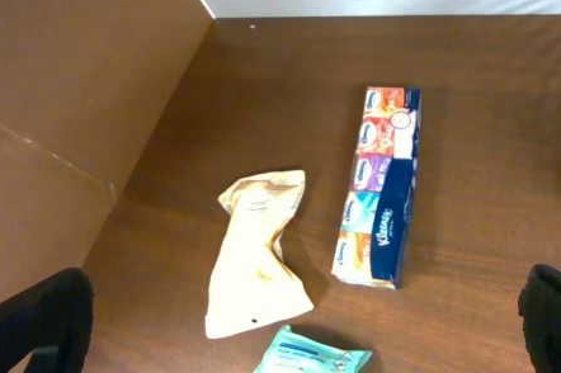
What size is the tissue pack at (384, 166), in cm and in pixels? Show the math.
Real span ≈ 26.3 cm
Edge pixels: (365, 284), (398, 87)
Span in pixels = √((398 − 365)² + (284 − 87)²) = 200 px
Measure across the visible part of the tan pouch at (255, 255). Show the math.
Real span ≈ 21.2 cm
Edge pixels: (250, 177), (260, 326)
Span in pixels = √((260 − 250)² + (326 − 177)²) = 149 px
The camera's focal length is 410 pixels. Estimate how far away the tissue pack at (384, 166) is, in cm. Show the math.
Distance from the camera = focal length × real span ÷ span in pixels = 410 × 26.3 ÷ 200 = 53.9 cm
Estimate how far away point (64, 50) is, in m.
0.600
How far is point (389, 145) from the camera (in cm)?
53.7
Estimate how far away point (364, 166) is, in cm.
53.2
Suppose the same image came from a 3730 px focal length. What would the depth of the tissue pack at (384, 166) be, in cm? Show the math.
Distance from the camera = focal length × real span ÷ span in pixels = 3730 × 26.3 ÷ 200 = 490.5 cm
